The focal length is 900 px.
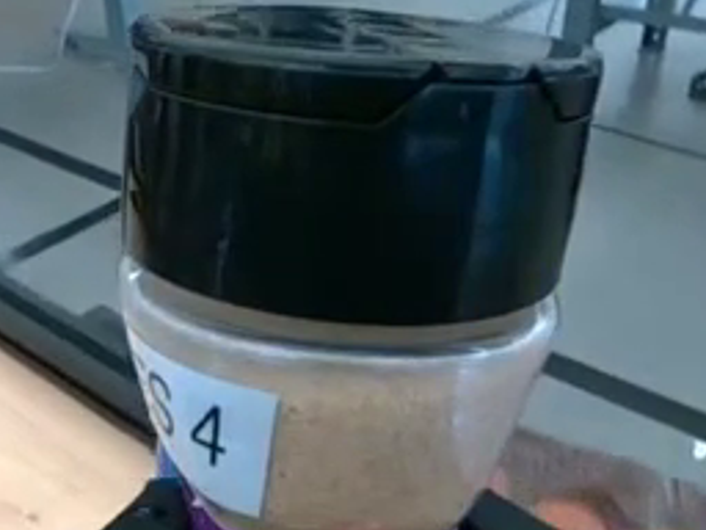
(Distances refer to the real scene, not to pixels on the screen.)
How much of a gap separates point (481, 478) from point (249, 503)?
0.022 meters

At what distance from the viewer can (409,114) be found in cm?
6.9

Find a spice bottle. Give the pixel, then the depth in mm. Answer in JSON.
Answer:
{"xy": [340, 385], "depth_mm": 74}

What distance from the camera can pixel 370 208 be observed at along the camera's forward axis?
70 mm

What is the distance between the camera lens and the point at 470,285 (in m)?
0.075

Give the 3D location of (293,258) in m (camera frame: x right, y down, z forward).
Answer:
(-0.005, 0.000, 0.072)

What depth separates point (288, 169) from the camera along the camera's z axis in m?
0.070

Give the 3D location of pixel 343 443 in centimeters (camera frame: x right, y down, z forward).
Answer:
(-0.1, 1.5, 7.6)

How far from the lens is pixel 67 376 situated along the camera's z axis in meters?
0.312

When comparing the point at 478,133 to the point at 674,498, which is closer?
the point at 478,133

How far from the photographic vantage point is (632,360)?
170.1 cm

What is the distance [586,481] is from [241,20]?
0.142m

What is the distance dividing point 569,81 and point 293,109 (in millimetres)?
22

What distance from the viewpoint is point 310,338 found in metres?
0.074

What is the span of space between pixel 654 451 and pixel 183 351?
1530mm

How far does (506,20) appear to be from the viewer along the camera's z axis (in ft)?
10.686

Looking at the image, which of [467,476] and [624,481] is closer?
[467,476]
